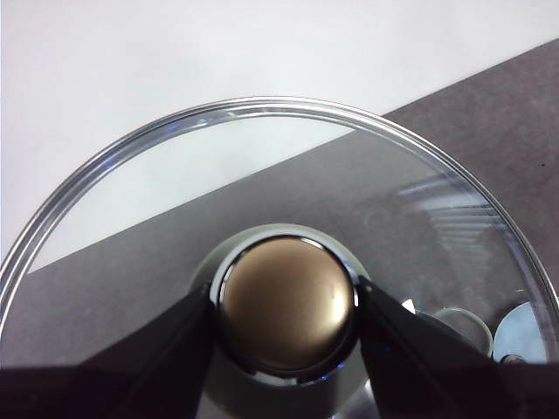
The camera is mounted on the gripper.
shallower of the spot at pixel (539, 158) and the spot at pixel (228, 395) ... The spot at pixel (228, 395)
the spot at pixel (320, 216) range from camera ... 72 centimeters
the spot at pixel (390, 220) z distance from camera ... 68 centimeters
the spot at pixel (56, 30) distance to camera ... 68 centimeters
